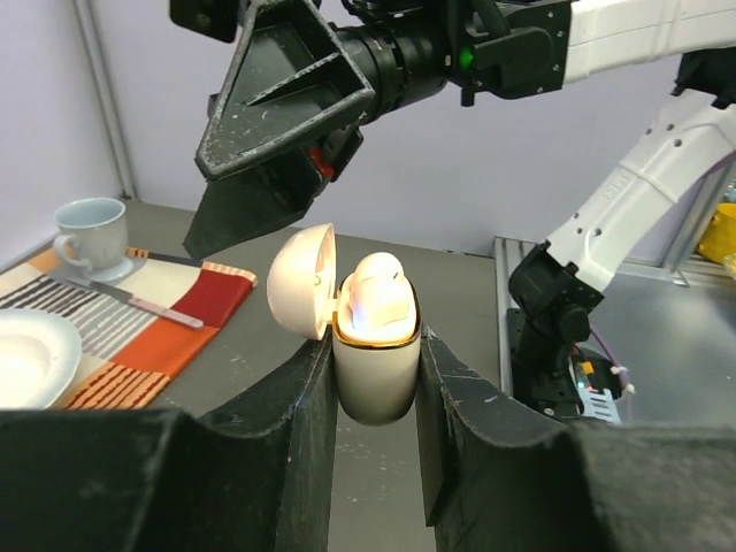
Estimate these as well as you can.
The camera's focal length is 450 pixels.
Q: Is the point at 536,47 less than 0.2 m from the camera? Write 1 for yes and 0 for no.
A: 0
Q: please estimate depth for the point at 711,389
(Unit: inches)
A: about 21.3 in
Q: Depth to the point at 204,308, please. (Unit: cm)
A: about 58.9 cm
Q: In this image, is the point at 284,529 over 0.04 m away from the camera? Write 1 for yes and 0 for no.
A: 1
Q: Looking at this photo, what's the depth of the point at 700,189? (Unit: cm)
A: about 68.5 cm
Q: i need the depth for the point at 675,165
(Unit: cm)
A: about 39.8 cm
